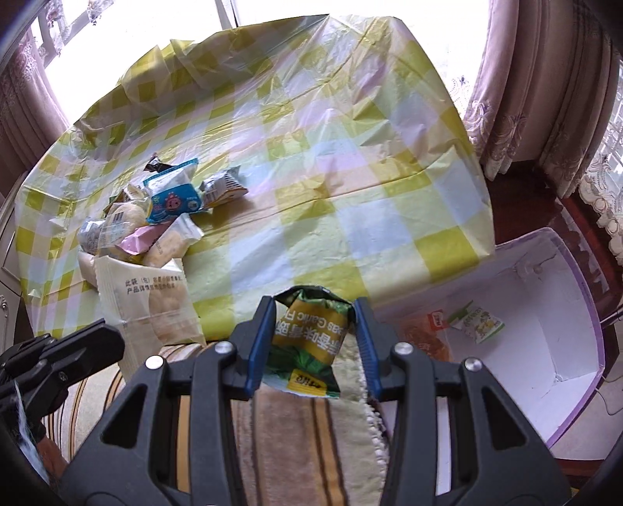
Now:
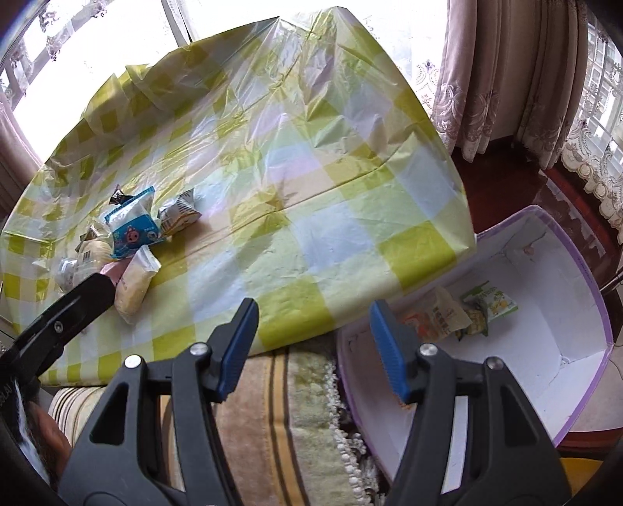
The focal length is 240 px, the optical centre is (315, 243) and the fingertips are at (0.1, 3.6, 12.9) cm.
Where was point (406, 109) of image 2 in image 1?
[450, 124]
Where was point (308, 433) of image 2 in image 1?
[344, 404]
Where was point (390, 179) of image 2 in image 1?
[428, 184]
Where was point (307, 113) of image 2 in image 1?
[354, 112]
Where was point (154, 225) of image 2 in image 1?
[197, 195]
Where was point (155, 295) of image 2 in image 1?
[192, 262]
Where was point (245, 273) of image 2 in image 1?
[290, 251]
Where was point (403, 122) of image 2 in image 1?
[445, 135]
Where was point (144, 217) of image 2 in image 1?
[187, 186]
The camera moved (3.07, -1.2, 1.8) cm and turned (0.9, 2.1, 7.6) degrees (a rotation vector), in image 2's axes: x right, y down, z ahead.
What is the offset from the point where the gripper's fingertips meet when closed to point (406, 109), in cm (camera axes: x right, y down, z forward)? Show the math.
Match in image 1: (450, 124)
Lens distortion: too large to triangulate
Depth by eye ≈ 19.5 cm
Right of the camera ≈ 8.9 cm
Down from the camera ≈ -13.0 cm
Offset = (right, down, depth) − fingertips = (8.9, -13.0, 19.5) − (0.1, 3.6, 12.9) = (8.8, -16.6, 6.6) cm
Would the fingertips close on that exact spot? no
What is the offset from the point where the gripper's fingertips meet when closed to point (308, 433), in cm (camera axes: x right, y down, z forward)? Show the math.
Match in image 1: (344, 404)
Lens distortion: too large to triangulate
Depth by eye ≈ 11.2 cm
Right of the camera ≈ -0.4 cm
Down from the camera ≈ 11.6 cm
Offset = (right, down, depth) − fingertips = (-0.4, 11.6, 11.2) − (0.1, 3.6, 12.9) = (-0.5, 8.0, -1.7) cm
Would the fingertips close on that exact spot? no
